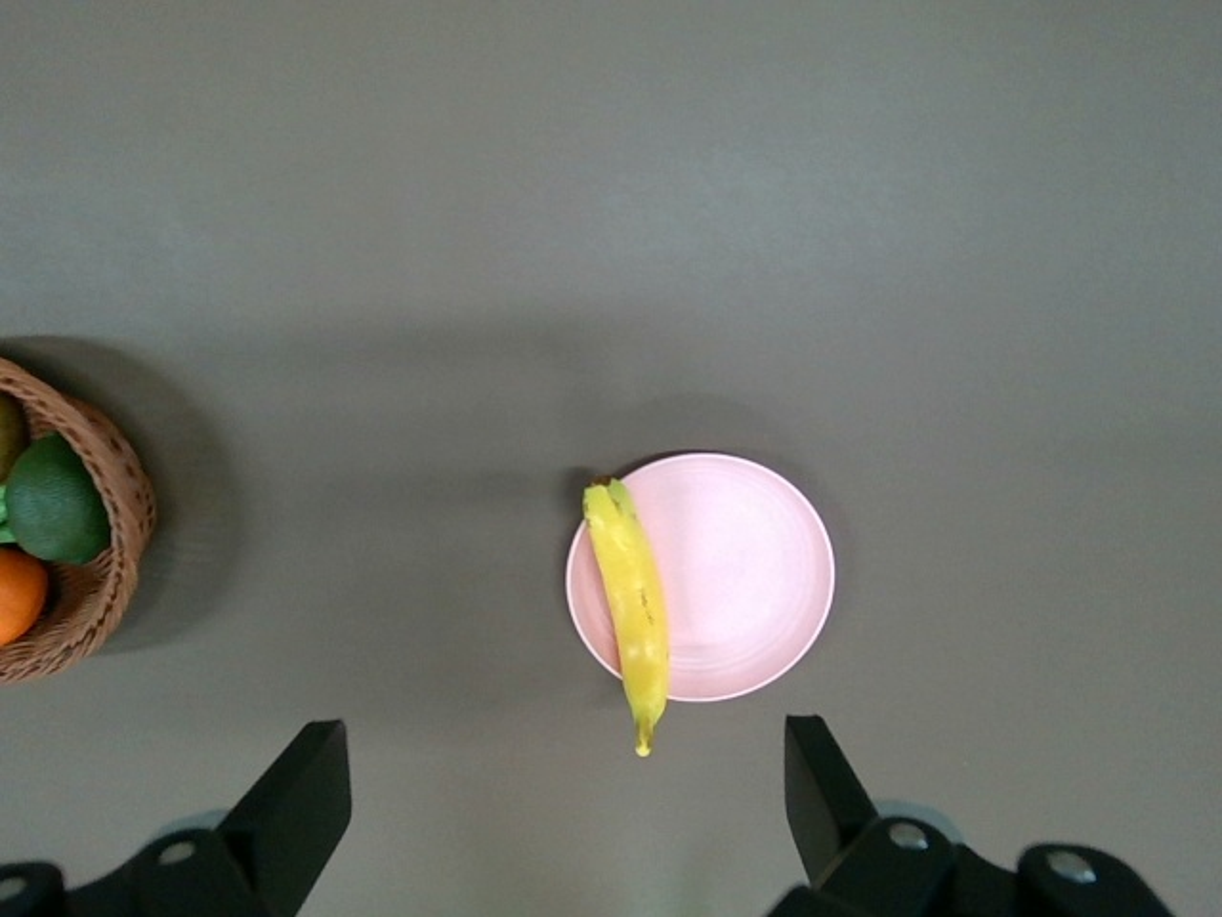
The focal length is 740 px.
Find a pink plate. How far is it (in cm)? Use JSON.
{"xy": [739, 543], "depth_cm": 55.3}
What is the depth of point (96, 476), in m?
0.477
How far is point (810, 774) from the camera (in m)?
0.125
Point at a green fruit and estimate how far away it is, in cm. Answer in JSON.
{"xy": [52, 501], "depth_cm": 48.0}
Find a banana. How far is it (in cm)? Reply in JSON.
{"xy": [617, 533], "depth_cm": 49.4}
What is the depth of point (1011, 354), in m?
0.520
